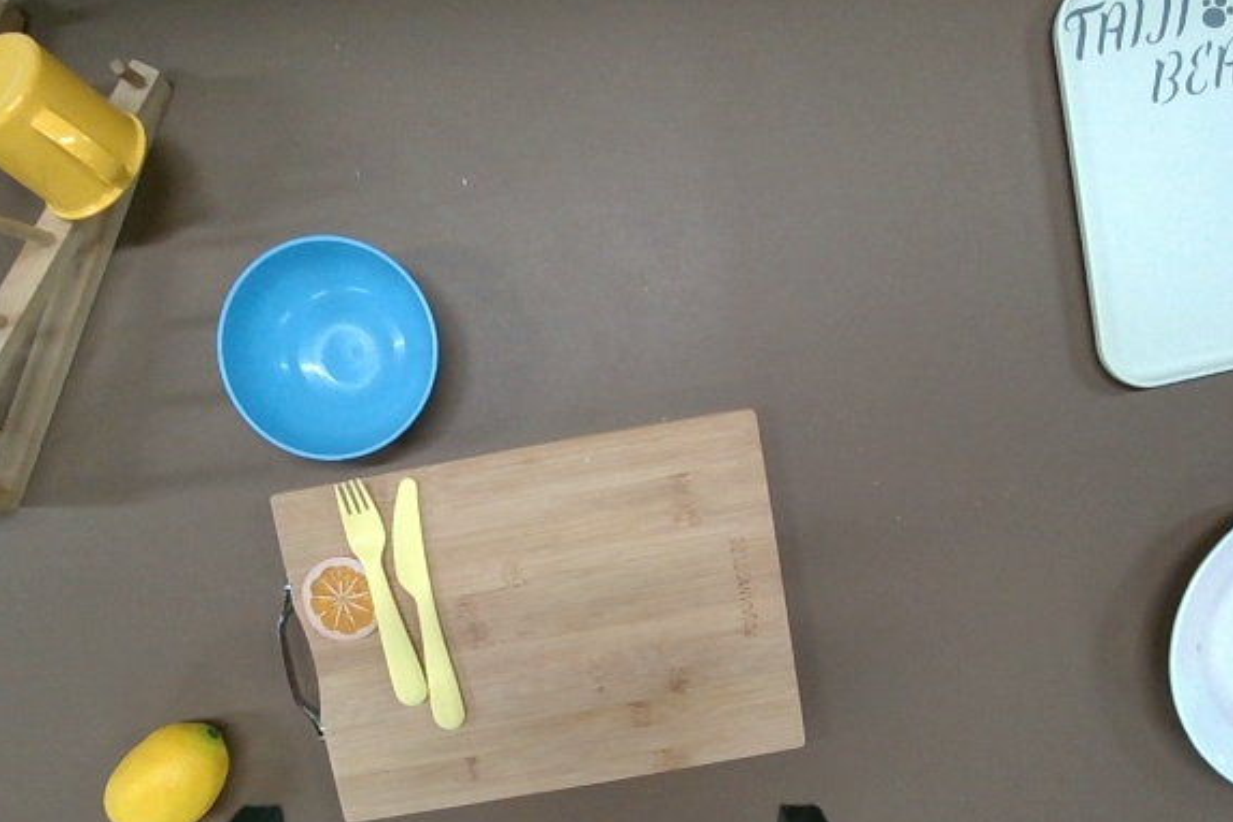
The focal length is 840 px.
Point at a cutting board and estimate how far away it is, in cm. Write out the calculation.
Pixel: (605, 564)
Edge pixels: (312, 657), (779, 578)
Size in pixels = √((779 - 312)² + (657 - 578)²) = 474 px
True size ≈ 32.2 cm
Distance from the camera = focal length × true size / size in pixels = 840 × 32.2 / 474 = 57.1 cm
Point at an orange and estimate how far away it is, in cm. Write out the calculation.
Pixel: (336, 601)
Edge pixels: (327, 560), (345, 640)
Size in pixels = √((345 - 327)² + (640 - 560)²) = 82 px
True size ≈ 5.6 cm
Distance from the camera = focal length × true size / size in pixels = 840 × 5.6 / 82 = 57.4 cm
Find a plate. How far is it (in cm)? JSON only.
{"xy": [1221, 618], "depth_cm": 56.8}
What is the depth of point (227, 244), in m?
0.55
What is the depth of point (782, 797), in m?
0.59
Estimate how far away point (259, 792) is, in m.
0.59
